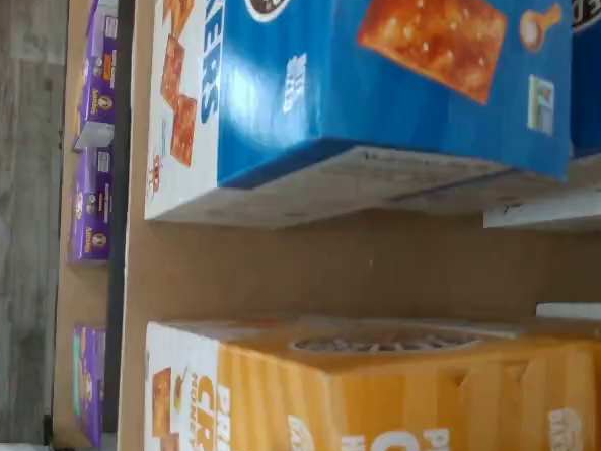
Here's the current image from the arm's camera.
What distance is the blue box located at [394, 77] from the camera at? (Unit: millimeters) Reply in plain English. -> The blue box located at [394, 77] sits 134 millimeters from the camera.
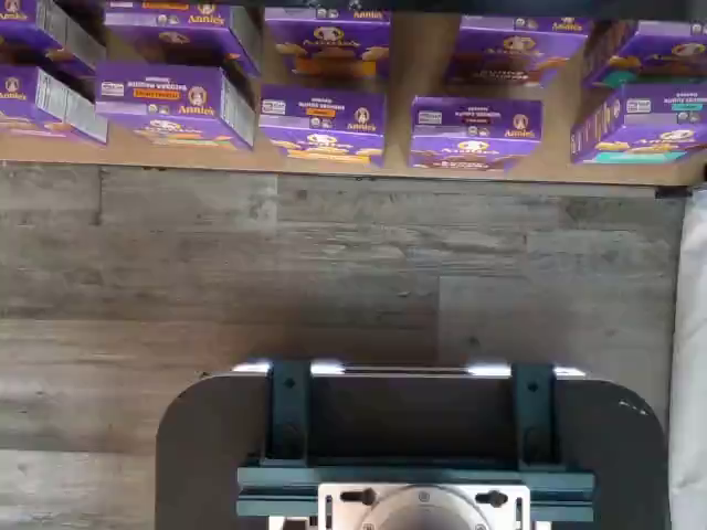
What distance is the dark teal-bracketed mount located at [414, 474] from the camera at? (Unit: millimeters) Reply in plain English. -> The dark teal-bracketed mount located at [414, 474] sits 607 millimeters from the camera.
